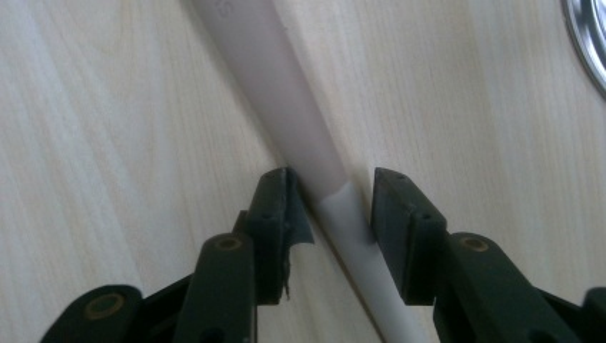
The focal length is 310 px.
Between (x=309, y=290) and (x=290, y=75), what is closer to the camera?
(x=290, y=75)

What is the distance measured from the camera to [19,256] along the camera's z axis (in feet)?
0.357

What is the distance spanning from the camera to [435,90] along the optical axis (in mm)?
114

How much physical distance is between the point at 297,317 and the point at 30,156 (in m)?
0.112

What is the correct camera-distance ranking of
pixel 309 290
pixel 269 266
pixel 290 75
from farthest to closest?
pixel 309 290 > pixel 290 75 > pixel 269 266

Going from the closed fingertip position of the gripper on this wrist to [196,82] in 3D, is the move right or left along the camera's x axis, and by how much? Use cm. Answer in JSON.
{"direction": "left", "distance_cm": 4.6}

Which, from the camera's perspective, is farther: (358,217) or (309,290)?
(309,290)

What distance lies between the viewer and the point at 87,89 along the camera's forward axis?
0.351 feet

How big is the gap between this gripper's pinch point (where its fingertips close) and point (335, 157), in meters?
0.020

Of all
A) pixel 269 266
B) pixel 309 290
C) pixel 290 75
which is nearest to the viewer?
pixel 269 266

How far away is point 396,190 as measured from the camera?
80mm

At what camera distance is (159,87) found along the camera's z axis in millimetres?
108

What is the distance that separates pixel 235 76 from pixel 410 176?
0.072m

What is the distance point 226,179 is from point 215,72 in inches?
1.50

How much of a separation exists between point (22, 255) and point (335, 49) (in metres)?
0.133

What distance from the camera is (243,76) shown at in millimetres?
91

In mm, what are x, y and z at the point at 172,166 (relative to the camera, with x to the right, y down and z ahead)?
(-46, -2, 110)

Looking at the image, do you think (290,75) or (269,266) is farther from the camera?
(290,75)

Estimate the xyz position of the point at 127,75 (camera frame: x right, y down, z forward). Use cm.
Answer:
(-6.1, -3.4, 10.7)

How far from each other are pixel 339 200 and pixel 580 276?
10.9 cm

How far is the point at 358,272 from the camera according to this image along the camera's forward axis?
0.315 ft

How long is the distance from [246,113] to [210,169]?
0.026 meters

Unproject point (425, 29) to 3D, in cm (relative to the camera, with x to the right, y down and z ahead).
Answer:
(4.5, -5.2, 11.3)

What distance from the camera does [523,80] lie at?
11.6cm

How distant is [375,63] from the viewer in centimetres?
11.2

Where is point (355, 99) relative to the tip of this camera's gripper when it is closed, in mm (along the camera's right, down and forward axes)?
(10, -33, 0)

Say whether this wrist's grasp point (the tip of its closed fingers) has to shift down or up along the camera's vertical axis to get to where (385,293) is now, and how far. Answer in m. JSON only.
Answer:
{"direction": "down", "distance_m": 0.032}
